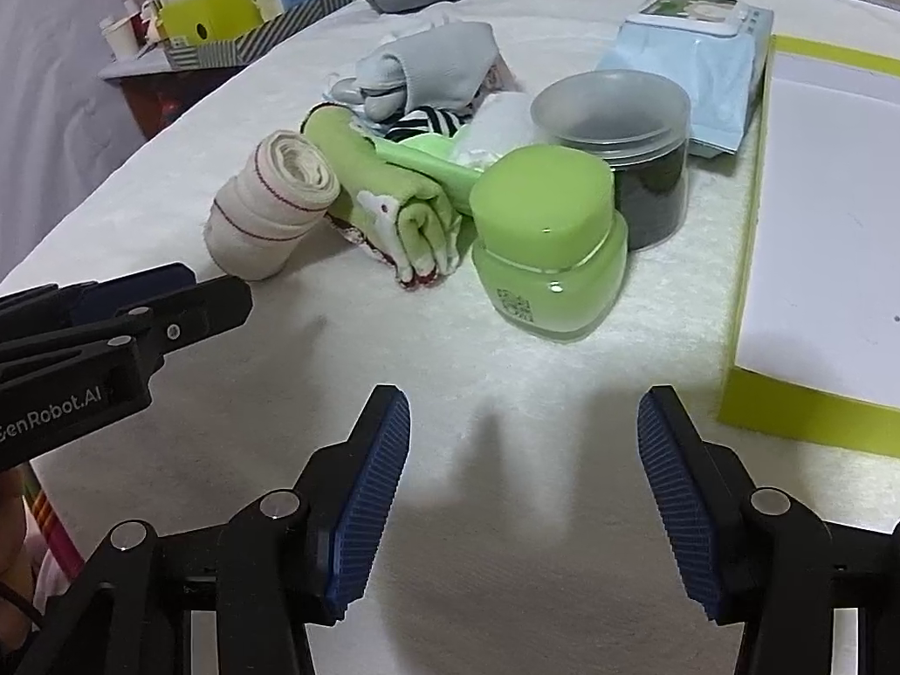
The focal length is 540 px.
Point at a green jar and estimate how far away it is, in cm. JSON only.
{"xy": [553, 235], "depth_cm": 17.2}
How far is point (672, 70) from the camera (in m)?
0.252
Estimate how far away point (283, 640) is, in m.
0.049
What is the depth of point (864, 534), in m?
0.067
